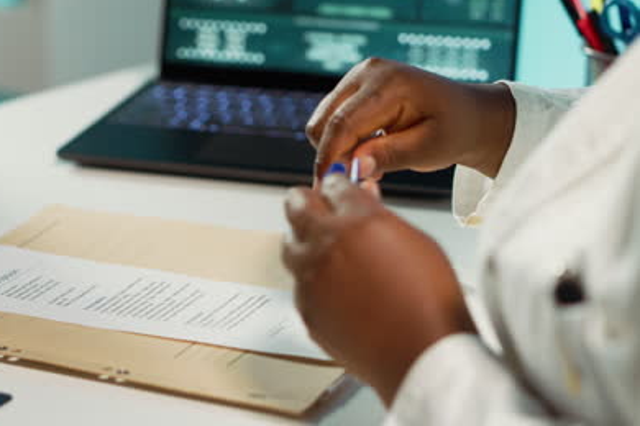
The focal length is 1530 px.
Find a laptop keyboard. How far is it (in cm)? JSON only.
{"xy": [220, 110], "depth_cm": 145.8}
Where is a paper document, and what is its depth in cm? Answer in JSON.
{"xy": [123, 299], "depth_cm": 105.8}
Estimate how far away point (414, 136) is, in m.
1.106
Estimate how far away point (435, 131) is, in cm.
111.3
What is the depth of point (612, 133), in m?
0.796
